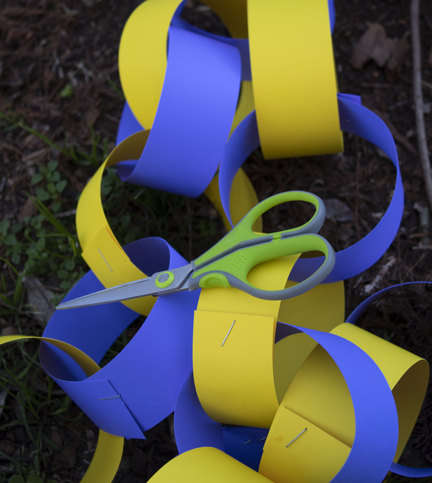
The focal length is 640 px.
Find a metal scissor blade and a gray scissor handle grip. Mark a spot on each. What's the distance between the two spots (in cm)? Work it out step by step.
Metal scissor blade: at (132, 289), depth ≈ 48.8 cm
Gray scissor handle grip: at (285, 291), depth ≈ 44.6 cm
Difference across the image ≈ 11.3 cm
Depth difference = 48.8 - 44.6 = 4.2 cm
Distance = √(difference across the image² + depth difference²) = √(11.3² + 4.2²) = 12.1 cm
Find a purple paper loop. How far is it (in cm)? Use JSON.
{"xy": [139, 357], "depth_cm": 47.7}
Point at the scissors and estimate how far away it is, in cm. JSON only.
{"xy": [234, 259], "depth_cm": 47.8}
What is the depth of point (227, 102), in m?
0.54
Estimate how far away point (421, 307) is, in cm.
54.9
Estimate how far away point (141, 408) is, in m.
0.49
